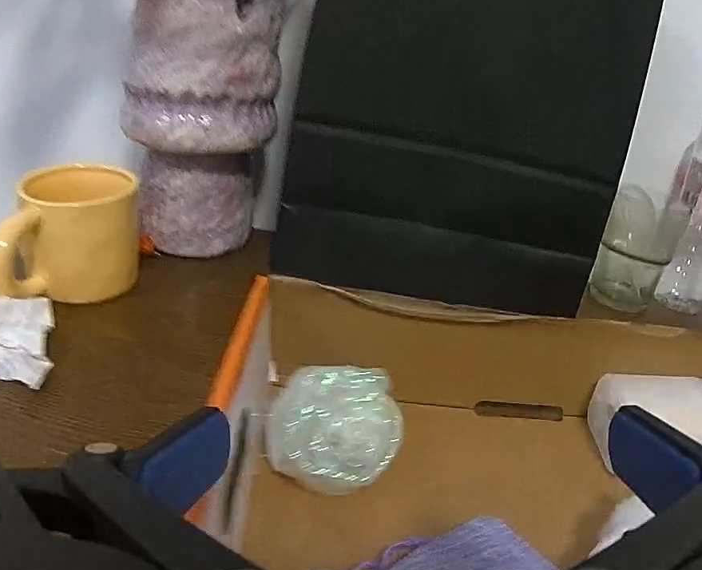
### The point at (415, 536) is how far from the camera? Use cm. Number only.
26.0

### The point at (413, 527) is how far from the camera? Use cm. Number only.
26.8

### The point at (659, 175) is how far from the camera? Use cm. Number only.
53.1

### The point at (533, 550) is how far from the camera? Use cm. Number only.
24.6

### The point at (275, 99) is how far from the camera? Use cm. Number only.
51.6

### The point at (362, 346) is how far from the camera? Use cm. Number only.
33.9

